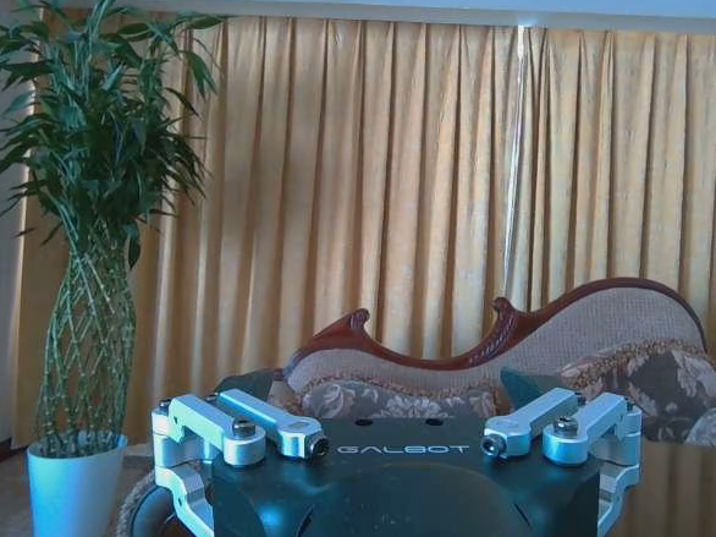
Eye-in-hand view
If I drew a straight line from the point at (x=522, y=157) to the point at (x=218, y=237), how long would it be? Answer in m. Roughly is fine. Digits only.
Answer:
1.6
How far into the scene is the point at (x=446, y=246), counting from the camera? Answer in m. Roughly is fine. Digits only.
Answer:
2.5
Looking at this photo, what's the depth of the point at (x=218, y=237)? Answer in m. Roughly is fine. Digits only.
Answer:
2.5
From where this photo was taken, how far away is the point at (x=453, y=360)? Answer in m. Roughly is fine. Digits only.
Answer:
1.9
